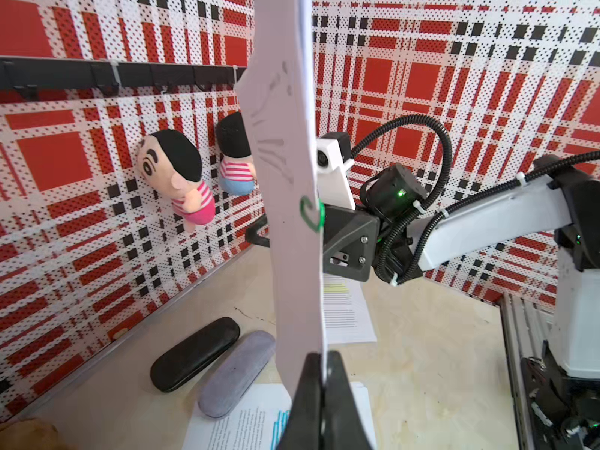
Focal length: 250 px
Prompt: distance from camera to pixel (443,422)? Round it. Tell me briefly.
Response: It's about 43cm away.

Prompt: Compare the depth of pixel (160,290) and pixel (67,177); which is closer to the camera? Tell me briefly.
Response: The nearer one is pixel (67,177).

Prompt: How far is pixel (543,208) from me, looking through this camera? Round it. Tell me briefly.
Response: That's 26cm.

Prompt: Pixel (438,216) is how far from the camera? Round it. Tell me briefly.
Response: Somewhere near 31cm.

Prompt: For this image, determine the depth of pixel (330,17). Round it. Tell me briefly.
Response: I'd say 65cm.

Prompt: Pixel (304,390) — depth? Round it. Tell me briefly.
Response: Somewhere near 7cm.

